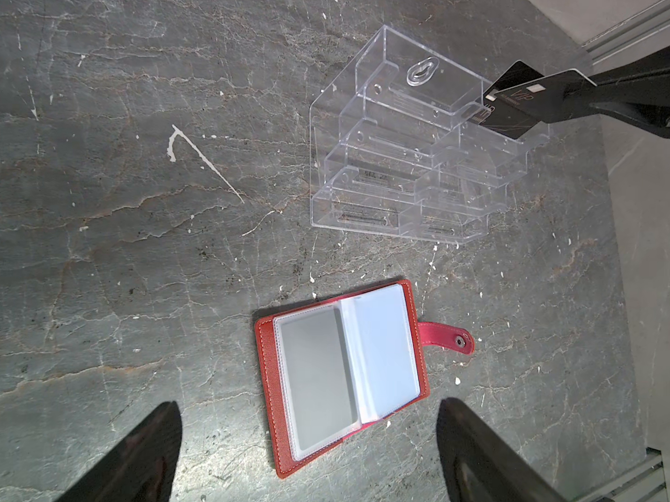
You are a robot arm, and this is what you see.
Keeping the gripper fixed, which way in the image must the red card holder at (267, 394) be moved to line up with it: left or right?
right
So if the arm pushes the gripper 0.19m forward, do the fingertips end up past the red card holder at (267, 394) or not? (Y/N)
Y
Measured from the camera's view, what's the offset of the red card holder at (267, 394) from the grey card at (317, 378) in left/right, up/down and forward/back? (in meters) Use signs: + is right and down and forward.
[-0.036, 0.004, -0.017]
